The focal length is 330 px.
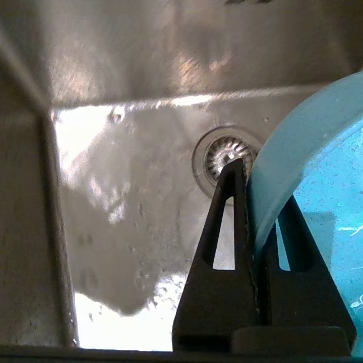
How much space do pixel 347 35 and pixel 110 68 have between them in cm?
28.6

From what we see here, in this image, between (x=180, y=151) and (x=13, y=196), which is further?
(x=180, y=151)

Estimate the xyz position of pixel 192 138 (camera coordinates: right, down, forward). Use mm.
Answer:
(18, -59, 450)

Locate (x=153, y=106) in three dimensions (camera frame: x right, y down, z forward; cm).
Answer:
(-3.6, -10.2, 45.4)

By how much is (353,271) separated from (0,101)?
12.66 inches

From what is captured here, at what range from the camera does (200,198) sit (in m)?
0.430

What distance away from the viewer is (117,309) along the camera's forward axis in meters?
0.386

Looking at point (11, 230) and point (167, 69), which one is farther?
point (167, 69)

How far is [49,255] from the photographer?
36.9cm

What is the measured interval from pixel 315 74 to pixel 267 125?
101 millimetres

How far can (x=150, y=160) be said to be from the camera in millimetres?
437

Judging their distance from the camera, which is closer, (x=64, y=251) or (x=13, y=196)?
(x=13, y=196)

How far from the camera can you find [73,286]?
1.274 ft

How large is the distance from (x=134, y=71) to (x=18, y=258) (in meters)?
0.231

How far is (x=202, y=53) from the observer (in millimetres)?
376

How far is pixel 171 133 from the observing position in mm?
449

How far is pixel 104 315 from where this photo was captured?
0.383m

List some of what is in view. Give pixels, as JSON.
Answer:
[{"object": "round strainer drain", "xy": [225, 156]}]
